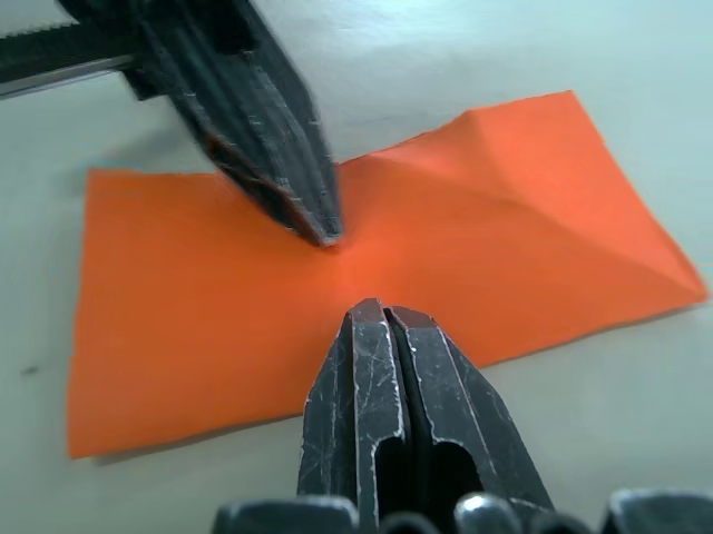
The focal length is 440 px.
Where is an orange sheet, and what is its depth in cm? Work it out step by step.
Position in the image: (501, 225)
Edges: (77, 316), (645, 208)
Size in the image = sqrt((645 - 77)^2 + (316 - 208)^2) = 578 px
Actual size ≈ 15.5 cm
Depth = focal length * actual size / size in the image = 440 * 15.5 / 578 = 11.8 cm
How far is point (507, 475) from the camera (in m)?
0.056
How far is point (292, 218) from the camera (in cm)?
11.3
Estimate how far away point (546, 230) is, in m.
0.120
